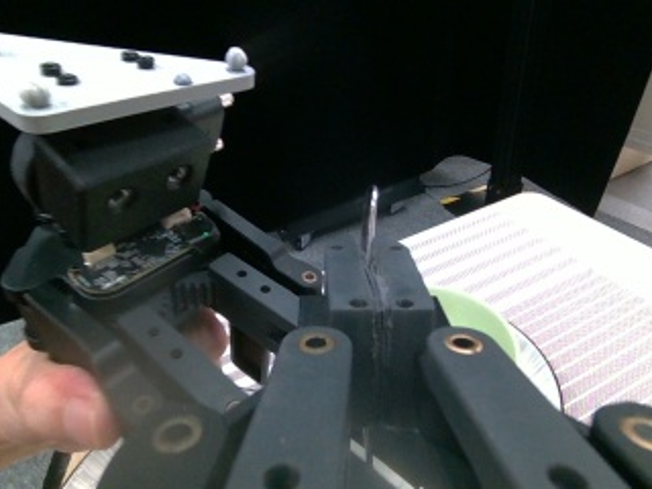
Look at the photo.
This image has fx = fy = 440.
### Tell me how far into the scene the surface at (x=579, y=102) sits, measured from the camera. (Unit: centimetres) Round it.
128 cm.

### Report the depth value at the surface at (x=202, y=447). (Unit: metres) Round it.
0.05 m.

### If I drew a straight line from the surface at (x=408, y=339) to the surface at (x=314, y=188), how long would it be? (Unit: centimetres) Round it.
144 cm.

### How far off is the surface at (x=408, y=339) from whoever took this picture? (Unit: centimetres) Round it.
8 cm.

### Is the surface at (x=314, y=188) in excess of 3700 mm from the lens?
No.

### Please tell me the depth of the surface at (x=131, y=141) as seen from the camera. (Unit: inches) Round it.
5 in.

